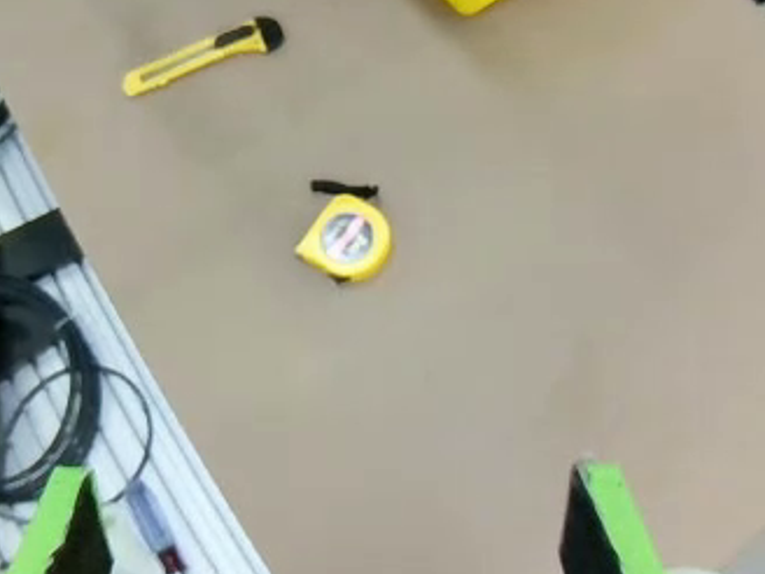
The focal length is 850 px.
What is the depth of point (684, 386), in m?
0.565
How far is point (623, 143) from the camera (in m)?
0.636
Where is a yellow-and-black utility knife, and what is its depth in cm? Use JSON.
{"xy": [262, 33], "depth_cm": 70.6}
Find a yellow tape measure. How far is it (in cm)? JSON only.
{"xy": [351, 241], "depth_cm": 61.7}
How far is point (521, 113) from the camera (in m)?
0.657
